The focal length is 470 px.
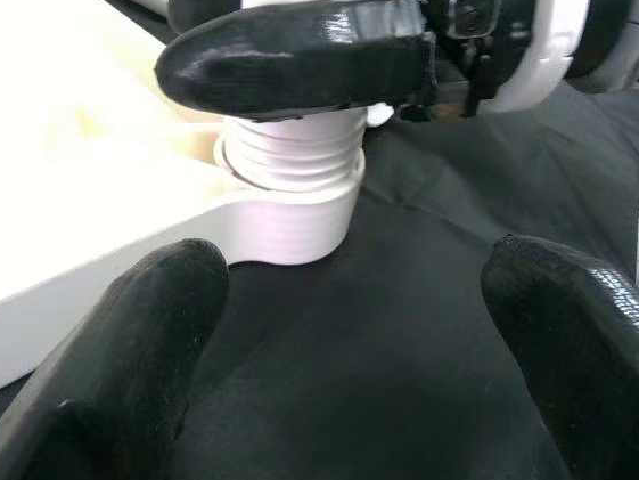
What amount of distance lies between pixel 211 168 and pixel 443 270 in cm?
10.8

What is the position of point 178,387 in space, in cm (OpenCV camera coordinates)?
(-2.3, 2.4, 7.5)

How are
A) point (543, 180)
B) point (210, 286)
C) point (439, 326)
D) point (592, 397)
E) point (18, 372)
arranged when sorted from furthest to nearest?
point (543, 180)
point (439, 326)
point (18, 372)
point (210, 286)
point (592, 397)

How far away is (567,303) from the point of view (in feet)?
0.234

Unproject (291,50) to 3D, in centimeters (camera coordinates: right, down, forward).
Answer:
(-0.6, -3.7, 9.0)

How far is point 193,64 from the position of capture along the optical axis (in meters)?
0.092

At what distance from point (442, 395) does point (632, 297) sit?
0.104 metres

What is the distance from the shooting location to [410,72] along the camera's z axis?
10.1 centimetres

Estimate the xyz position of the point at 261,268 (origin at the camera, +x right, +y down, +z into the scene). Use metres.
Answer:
(-0.023, 0.011, 0.184)

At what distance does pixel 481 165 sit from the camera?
25.6 cm

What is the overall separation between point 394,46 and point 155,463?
0.286 feet

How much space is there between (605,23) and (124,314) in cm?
11.9

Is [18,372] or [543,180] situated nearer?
[18,372]

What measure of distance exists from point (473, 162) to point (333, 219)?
128 mm

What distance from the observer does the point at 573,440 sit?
0.071 meters

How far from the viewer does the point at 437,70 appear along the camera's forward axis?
10.9 cm

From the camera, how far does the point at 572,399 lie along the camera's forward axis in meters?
0.070

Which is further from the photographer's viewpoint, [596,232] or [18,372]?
[596,232]

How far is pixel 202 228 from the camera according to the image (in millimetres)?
145

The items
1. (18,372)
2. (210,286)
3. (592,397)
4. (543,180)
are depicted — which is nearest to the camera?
(592,397)

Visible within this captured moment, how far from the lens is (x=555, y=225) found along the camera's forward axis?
232 millimetres

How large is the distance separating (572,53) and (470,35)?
25 millimetres

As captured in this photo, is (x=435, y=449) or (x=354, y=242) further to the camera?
(x=354, y=242)
